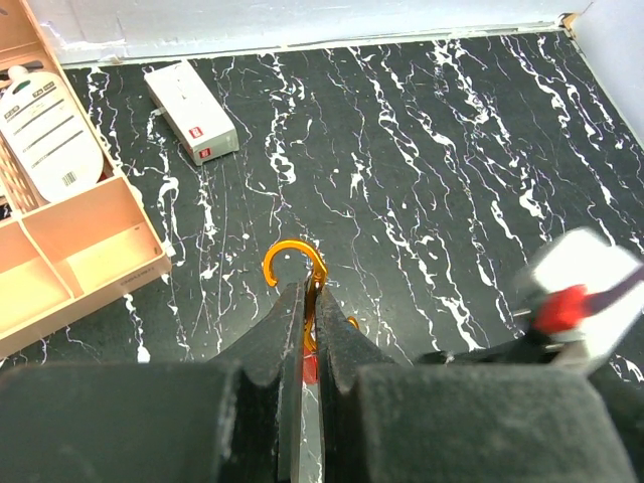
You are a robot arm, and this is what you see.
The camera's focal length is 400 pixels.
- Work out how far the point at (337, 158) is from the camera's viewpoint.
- 47.7cm.
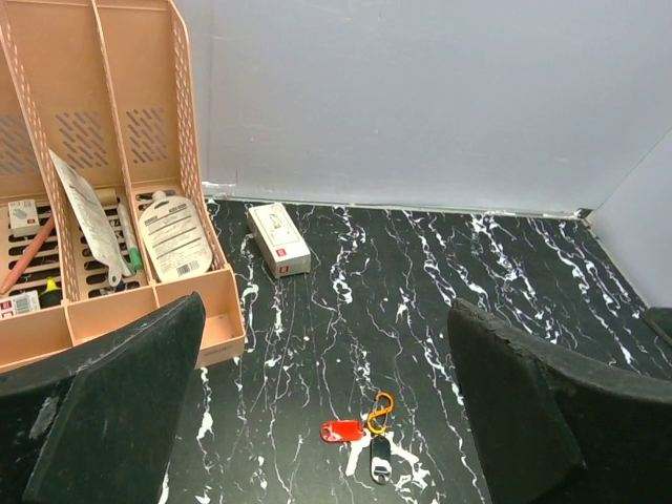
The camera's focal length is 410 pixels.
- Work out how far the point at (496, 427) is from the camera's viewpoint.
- 10.5cm.
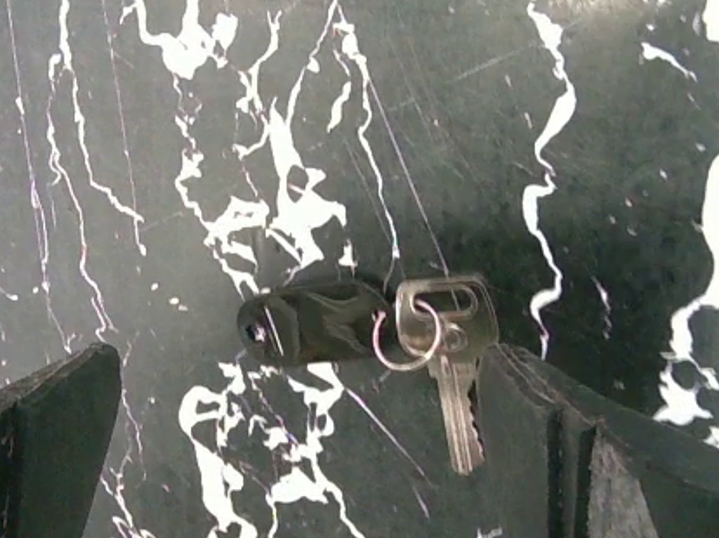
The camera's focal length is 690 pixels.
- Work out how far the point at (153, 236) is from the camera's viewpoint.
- 19.7cm.
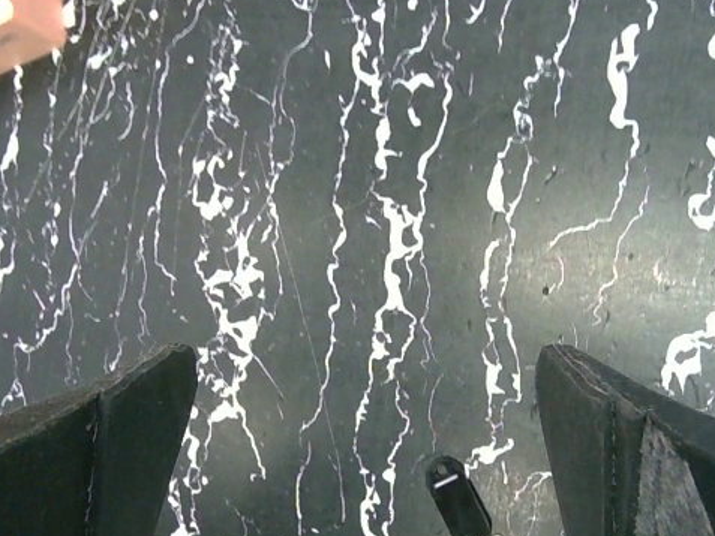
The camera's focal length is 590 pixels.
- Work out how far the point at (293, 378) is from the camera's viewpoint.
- 34.9cm.
